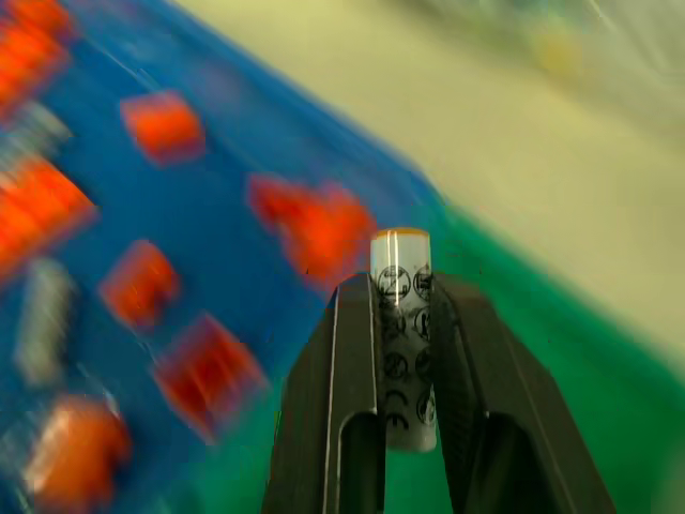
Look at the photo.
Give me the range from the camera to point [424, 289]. Approximately 3.6in
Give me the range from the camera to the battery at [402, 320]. Approximately 3.5in
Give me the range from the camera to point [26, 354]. Approximately 6.9in
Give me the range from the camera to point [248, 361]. Approximately 7.1in
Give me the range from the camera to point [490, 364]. Approximately 2.5in
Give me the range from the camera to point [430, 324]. Approximately 3.5in
